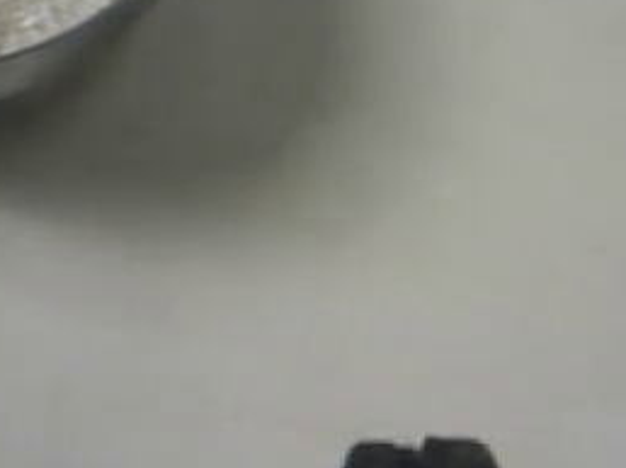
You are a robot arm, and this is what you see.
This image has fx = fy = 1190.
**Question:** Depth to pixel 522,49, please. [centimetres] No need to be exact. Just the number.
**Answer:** 37

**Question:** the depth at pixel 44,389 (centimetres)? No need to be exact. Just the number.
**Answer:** 30

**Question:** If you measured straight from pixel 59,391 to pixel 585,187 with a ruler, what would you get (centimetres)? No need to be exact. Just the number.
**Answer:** 16

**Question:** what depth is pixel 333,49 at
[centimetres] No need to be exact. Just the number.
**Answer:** 35

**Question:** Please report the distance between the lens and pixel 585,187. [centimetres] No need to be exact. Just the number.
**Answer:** 35

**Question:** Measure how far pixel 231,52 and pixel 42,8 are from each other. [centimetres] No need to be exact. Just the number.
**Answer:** 8

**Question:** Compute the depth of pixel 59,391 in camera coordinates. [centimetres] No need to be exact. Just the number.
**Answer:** 30

